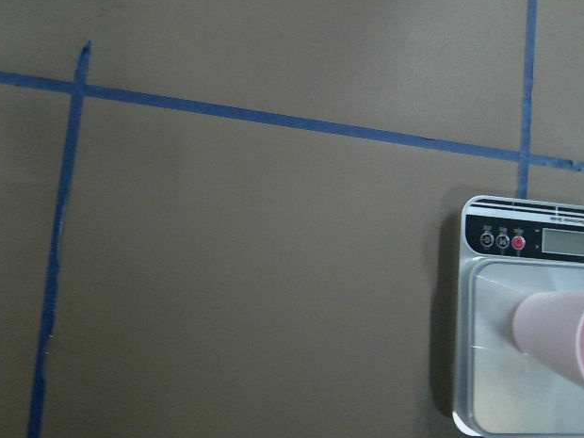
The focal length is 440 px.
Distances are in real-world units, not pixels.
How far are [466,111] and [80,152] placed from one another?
1.122ft

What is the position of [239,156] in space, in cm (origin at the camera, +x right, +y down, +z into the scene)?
(-4.5, -5.4, 37.8)

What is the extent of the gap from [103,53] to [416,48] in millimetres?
276

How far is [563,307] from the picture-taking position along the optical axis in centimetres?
30.9

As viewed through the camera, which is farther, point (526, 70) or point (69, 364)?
point (526, 70)

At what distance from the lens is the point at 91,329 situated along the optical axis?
1.165ft

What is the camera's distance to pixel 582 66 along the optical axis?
1.389ft

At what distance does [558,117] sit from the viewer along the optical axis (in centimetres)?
41.7

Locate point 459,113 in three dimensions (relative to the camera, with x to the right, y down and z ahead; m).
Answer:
(0.154, -0.097, 0.405)

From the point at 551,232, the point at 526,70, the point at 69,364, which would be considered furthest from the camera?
the point at 526,70

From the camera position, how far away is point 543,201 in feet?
1.348

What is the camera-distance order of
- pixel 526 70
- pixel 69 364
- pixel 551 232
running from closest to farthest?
pixel 69 364
pixel 551 232
pixel 526 70

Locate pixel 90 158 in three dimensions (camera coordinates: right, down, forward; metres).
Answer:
(-0.166, -0.050, 0.363)

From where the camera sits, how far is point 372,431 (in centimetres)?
37.7

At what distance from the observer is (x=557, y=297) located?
32.8 centimetres

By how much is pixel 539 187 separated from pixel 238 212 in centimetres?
28.1

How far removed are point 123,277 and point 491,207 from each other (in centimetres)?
32.0

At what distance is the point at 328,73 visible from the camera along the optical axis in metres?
0.392

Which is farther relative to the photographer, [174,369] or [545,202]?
[545,202]

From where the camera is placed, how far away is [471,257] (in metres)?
0.380

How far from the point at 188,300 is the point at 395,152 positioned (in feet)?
0.728

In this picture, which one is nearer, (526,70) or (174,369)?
(174,369)

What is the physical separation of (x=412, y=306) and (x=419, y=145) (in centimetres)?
14.5
